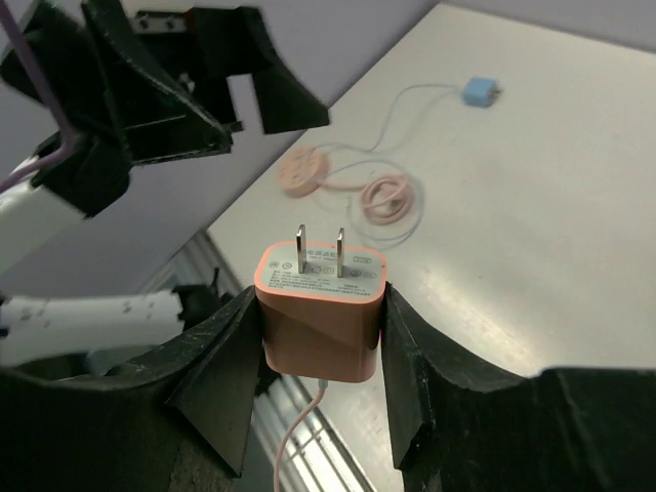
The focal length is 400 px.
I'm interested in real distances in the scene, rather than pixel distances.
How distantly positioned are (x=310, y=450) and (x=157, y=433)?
0.54 meters

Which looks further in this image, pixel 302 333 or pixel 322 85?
pixel 322 85

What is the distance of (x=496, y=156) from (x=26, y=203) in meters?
0.59

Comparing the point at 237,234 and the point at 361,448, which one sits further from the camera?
the point at 237,234

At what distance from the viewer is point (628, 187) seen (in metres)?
0.51

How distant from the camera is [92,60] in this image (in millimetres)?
310

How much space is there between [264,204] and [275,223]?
0.204 feet

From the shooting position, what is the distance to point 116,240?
76.7cm

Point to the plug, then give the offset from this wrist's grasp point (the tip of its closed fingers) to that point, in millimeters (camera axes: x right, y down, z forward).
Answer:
(320,309), offset (1, 1, -27)

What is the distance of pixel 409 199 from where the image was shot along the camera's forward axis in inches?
25.65

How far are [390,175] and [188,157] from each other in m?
0.48

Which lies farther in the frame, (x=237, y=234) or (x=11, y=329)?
(x=237, y=234)

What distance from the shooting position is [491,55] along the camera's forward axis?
2.354 ft

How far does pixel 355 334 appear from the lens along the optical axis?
12.7 centimetres

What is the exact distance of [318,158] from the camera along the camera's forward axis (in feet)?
2.62

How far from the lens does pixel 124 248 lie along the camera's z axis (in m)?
0.79

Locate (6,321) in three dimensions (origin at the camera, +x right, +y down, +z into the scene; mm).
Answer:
(-357, 84, 431)

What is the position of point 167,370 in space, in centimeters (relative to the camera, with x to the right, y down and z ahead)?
(-3.1, 2.3, 7.3)
